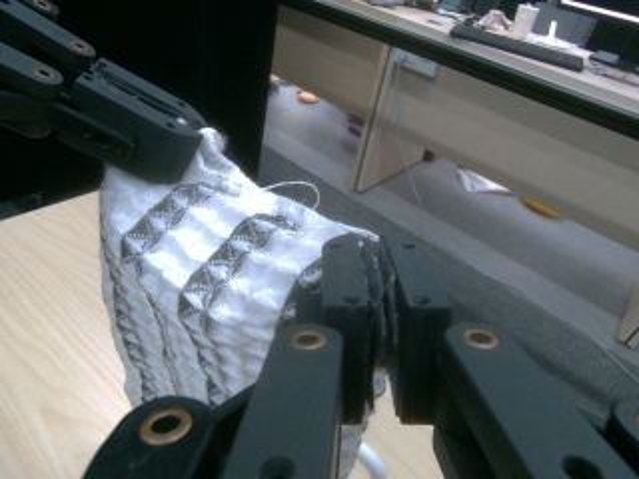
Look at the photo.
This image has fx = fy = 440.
Relative to the camera, is point (36, 320) nearer than point (546, 212)?
Answer: yep
Estimate how far from the lens point (230, 30) is. Give it in meters.
Answer: 1.37
Point (524, 182) is how far from the camera? Give it in meters.
Answer: 1.49
Which lies at a shorter distance from the camera: point (100, 64) or point (532, 352)?
Answer: point (100, 64)
How far into the scene is point (502, 26), counting from the camera? Give it in meters.
Answer: 1.59
